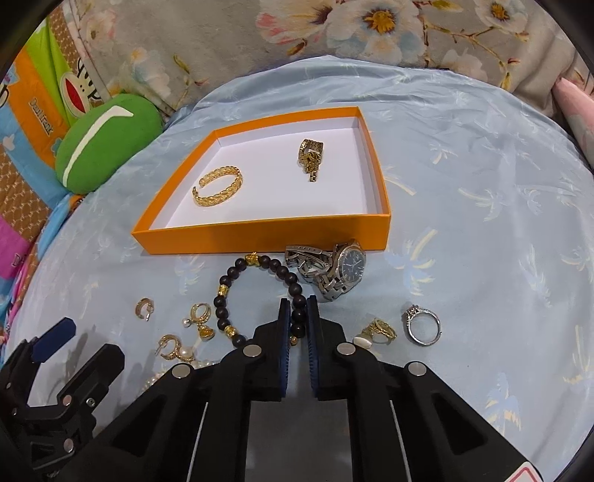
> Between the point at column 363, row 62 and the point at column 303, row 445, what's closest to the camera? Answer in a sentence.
Weighing the point at column 363, row 62 against the point at column 303, row 445 for camera distance, the nearer is the point at column 303, row 445.
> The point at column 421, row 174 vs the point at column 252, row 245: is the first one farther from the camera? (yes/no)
Yes
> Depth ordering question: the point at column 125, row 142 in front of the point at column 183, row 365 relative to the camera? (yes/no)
No
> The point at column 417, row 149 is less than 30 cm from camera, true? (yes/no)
Yes
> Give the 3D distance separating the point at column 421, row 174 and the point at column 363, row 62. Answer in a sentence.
The estimated distance from the point at column 363, row 62 to the point at column 421, row 174 is 34.1 cm.
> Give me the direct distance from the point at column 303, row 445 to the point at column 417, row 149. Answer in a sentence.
Going straight from the point at column 303, row 445 to the point at column 417, row 149 covers 27.4 cm.
